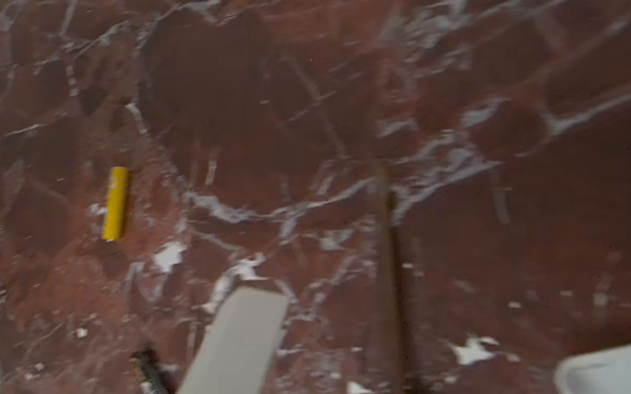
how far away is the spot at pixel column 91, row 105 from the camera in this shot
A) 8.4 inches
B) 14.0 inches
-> B
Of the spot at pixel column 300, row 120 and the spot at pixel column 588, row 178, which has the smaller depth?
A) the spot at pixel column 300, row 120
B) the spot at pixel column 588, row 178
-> B
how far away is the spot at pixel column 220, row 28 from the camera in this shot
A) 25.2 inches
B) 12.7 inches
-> B
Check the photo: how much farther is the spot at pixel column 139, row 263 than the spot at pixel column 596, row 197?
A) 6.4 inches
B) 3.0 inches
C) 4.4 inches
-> B
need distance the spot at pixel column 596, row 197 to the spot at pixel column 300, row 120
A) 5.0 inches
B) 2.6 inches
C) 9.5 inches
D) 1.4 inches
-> A
